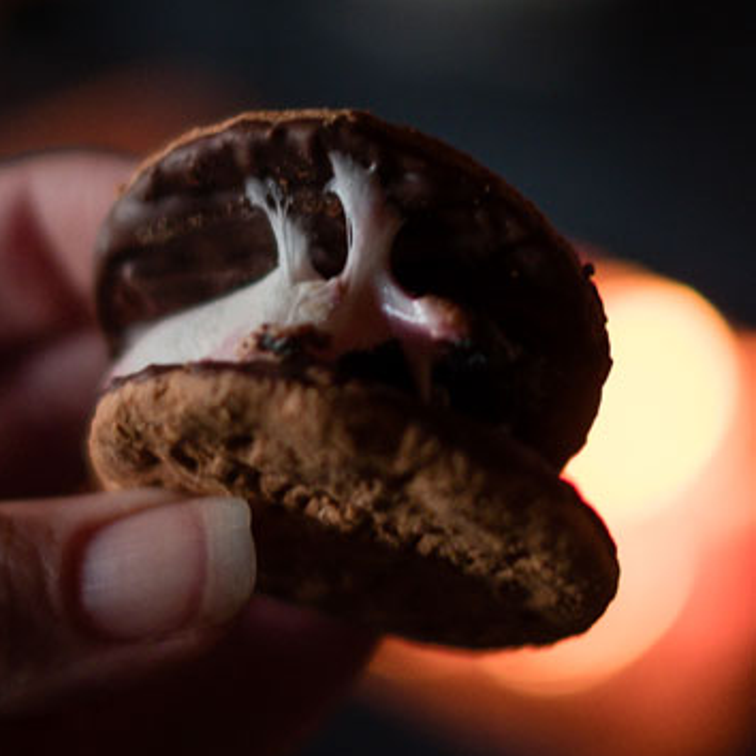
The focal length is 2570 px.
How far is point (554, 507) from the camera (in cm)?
23.3
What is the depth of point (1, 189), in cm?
34.7
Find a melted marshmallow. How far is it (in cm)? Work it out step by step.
Position in the image: (308, 293)
Edge pixels: (116, 361), (449, 302)
Span in the image = √((449 − 116)² + (361 − 302)²) = 338 px
Actual span ≈ 3.2 cm
Depth = focal length × actual span ÷ span in the image = 2570 × 3.2 ÷ 338 = 24.3 cm
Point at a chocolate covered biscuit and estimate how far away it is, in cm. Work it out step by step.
Position in the image: (359, 372)
Edge pixels: (159, 154), (594, 616)
Span in the image = √((594 − 159)² + (616 − 154)²) = 635 px
Actual span ≈ 6.0 cm
Depth = focal length × actual span ÷ span in the image = 2570 × 6.0 ÷ 635 = 24.3 cm
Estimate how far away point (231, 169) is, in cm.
24.3
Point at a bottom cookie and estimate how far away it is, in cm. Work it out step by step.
Position in the image: (368, 500)
Edge pixels: (103, 398), (611, 594)
Span in the image = √((611 − 103)² + (594 − 398)²) = 544 px
Actual span ≈ 5.0 cm
Depth = focal length × actual span ÷ span in the image = 2570 × 5.0 ÷ 544 = 23.6 cm
